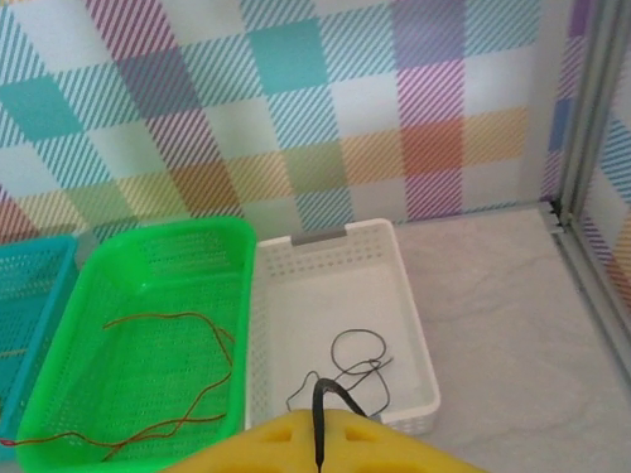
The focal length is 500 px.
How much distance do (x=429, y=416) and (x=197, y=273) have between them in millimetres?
436

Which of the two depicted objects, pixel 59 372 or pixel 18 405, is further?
pixel 59 372

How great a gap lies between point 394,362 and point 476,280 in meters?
0.18

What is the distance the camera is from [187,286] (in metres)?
0.79

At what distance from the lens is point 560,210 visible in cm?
78.8

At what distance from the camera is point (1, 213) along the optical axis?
80.1 centimetres

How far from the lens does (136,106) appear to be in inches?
26.51

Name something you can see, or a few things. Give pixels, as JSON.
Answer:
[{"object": "black cable", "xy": [319, 397]}]

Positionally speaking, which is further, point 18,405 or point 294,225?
point 294,225

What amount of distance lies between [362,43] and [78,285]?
0.51 metres

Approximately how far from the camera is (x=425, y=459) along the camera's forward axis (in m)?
0.07

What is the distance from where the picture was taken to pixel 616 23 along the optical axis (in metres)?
0.58

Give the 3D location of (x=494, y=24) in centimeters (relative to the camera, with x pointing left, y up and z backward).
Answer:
(-21.8, 25.9, -61.2)

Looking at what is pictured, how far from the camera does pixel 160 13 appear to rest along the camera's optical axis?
0.59 m

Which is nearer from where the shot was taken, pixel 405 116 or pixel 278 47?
pixel 278 47

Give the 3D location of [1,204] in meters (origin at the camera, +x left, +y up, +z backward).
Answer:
(0.503, 0.051, -0.786)

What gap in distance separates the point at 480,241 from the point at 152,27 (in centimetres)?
53.9

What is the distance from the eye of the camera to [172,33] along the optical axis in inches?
23.86
